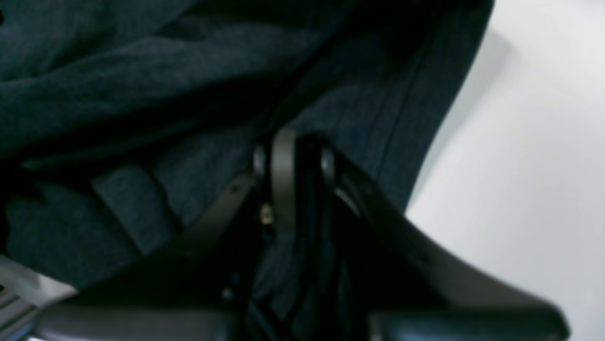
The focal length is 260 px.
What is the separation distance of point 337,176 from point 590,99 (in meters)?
0.114

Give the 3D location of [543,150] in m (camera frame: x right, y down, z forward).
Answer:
(0.104, -0.009, 0.111)

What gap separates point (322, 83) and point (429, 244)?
0.084m

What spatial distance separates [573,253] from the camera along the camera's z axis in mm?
115

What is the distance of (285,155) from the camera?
0.090 m

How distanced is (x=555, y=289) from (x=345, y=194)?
0.119 metres

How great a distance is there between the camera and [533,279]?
0.119m

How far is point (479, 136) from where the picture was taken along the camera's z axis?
0.374ft

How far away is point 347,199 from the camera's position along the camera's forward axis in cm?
8.4

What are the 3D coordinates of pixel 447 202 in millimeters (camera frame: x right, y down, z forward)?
(66, 15, 119)

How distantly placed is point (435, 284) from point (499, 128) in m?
0.097

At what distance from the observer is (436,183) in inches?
4.65

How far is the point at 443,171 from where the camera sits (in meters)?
0.118

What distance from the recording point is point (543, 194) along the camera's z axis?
0.373 feet

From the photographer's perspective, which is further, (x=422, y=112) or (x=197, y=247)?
(x=422, y=112)

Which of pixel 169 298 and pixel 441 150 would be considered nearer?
pixel 169 298

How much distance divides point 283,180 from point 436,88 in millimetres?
78

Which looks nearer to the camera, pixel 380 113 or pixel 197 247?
pixel 197 247

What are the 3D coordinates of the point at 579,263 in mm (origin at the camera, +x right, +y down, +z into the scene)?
(126, 42, 116)

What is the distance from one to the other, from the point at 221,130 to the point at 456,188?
11.2 cm

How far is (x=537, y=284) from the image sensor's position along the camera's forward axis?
0.119m
